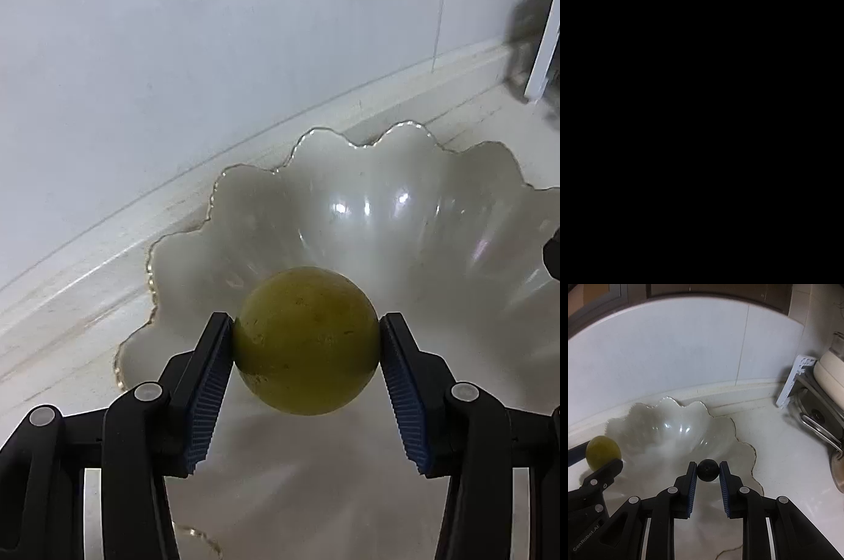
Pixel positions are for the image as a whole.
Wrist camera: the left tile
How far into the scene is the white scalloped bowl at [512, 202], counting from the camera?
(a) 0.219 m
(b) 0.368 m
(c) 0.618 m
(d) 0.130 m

a

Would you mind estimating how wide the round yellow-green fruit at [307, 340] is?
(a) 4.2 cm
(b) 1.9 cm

a

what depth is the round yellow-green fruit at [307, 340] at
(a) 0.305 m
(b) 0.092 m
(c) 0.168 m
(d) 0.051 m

b

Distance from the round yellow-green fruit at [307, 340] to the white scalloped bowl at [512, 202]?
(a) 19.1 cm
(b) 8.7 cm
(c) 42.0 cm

a

